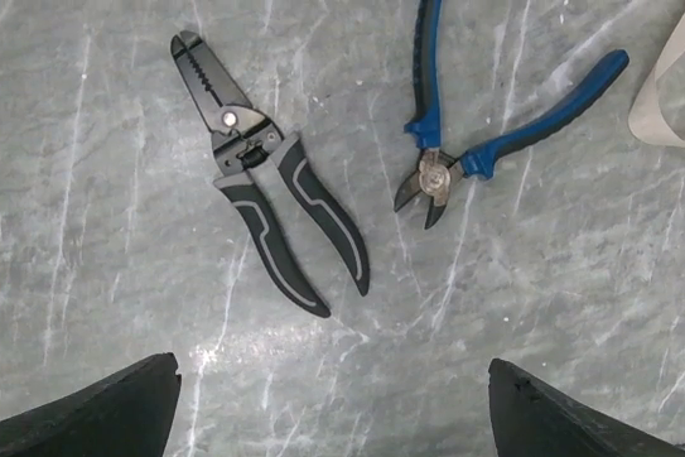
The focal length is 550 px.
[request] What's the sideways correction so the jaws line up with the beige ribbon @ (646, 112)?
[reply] 18.0 cm right
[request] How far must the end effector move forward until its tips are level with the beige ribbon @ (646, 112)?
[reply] 21.5 cm
